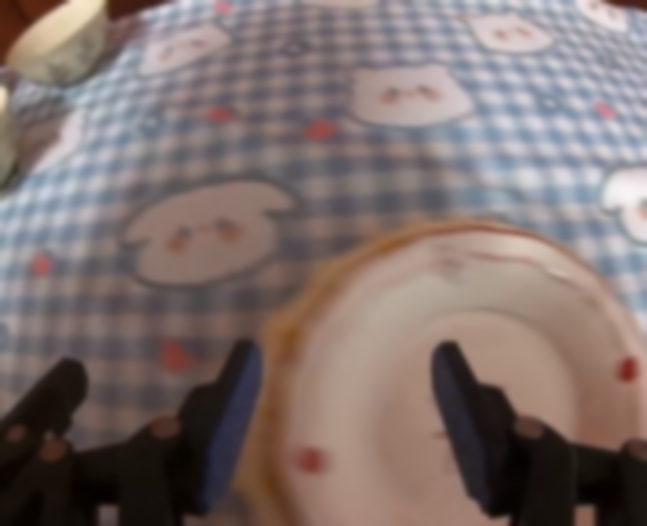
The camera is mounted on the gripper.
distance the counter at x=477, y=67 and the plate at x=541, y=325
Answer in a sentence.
The vector from the counter at x=477, y=67 to the plate at x=541, y=325 has a length of 242 millimetres.
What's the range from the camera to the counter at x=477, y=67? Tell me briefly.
The depth of the counter at x=477, y=67 is 300 millimetres.
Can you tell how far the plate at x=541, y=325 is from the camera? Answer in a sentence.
The plate at x=541, y=325 appears at a camera distance of 173 millimetres.
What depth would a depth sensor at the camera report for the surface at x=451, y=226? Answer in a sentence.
From the viewpoint of this photo, the surface at x=451, y=226 is 180 millimetres away.
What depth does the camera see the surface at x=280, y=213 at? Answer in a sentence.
The camera sees the surface at x=280, y=213 at a depth of 248 millimetres.
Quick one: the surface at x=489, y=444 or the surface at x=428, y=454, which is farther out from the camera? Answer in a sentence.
Of the two, the surface at x=428, y=454 and the surface at x=489, y=444, the farther is the surface at x=428, y=454.
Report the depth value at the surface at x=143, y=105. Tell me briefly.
The scene depth at the surface at x=143, y=105 is 305 millimetres.
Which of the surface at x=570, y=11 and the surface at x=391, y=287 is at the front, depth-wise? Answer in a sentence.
When the surface at x=570, y=11 and the surface at x=391, y=287 are compared by distance to the camera, the closer is the surface at x=391, y=287.
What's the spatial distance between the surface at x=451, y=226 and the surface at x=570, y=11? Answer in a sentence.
Measured point to point, the surface at x=451, y=226 and the surface at x=570, y=11 are 404 millimetres apart.
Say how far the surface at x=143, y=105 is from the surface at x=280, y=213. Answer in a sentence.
The actual distance between the surface at x=143, y=105 and the surface at x=280, y=213 is close to 180 millimetres.
